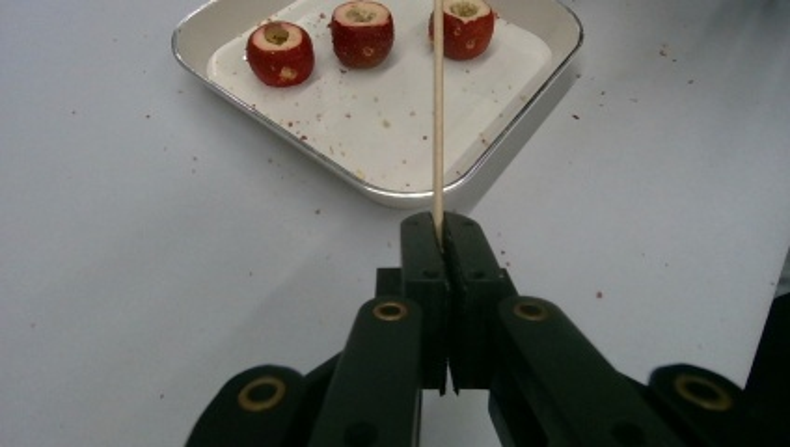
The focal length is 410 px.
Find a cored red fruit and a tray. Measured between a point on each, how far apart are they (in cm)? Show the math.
Cored red fruit: pixel (280, 58), depth ≈ 17.1 cm
Tray: pixel (353, 116), depth ≈ 17.7 cm
Gap across the image ≈ 3.8 cm
Depth gap = 17.7 - 17.1 = 0.6 cm
Straight-line distance = √(gap across the image² + depth gap²) = √(3.8² + 0.6²) = 3.8 cm
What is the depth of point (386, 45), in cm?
18.4
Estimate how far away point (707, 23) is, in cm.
23.0
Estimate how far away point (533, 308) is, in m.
0.070
